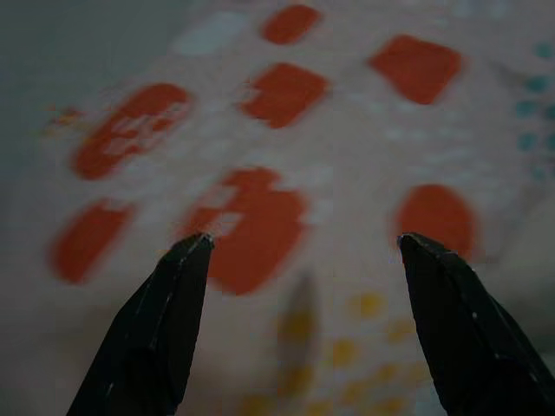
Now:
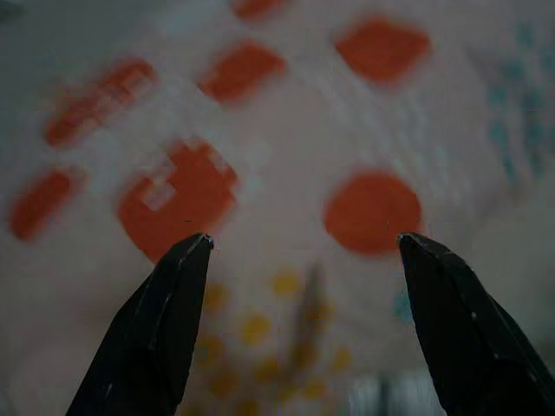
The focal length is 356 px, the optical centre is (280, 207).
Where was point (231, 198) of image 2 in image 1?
[301, 223]
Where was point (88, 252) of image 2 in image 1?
hidden
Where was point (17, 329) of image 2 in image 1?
[74, 380]
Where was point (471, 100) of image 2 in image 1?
[500, 113]
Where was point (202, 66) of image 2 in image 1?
[239, 89]
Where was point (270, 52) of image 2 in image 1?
[309, 73]
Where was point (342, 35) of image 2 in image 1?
[376, 55]
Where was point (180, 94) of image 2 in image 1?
[223, 118]
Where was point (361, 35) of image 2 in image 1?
[394, 56]
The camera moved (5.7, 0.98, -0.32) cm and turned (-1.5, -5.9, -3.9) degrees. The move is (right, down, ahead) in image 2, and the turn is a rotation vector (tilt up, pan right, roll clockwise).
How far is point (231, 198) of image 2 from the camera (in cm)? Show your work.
Same point in image 1: (301, 223)
Lens distortion: small
Without the rotation = (301, 223) rotated by (1.5, 5.9, 3.9) degrees = (337, 216)
Parallax in x = 337 − 231 = 106 px
Pixels from centre = 337 − 280 = 57 px
Depth = (focal length × move right − pixels from centre × move ahead) / parallax = (356 × 5.7 − 57 × (-0.32)) / 106 = (2029.2 − (-18.24)) / 106 = 2047.44 / 106 = 19.3 cm
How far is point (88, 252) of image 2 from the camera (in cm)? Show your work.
Same point in image 1: hidden, so can't triangulate
Depth by eye ≈ 20.3 cm
